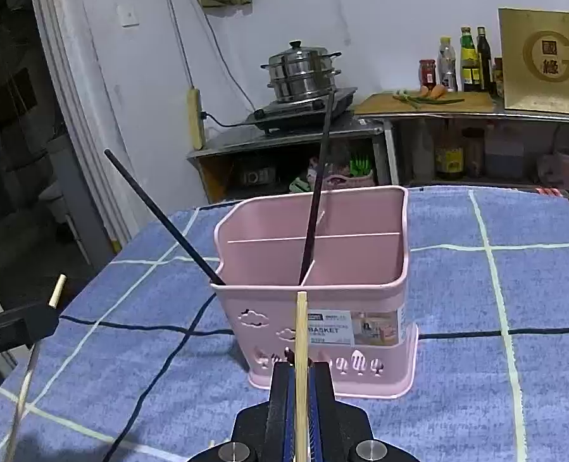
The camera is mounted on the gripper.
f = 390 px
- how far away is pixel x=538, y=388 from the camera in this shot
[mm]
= 240
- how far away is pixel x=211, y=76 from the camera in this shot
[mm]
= 1556
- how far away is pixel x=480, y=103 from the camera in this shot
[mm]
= 1087
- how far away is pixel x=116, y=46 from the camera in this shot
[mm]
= 1137
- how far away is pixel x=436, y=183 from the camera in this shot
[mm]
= 1468
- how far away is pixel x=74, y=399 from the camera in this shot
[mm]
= 357
